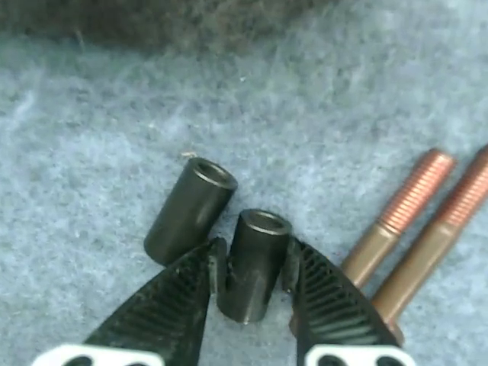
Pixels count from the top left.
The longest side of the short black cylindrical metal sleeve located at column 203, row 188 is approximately 3.7 centimetres.
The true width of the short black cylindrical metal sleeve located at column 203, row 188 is 1.7 centimetres.
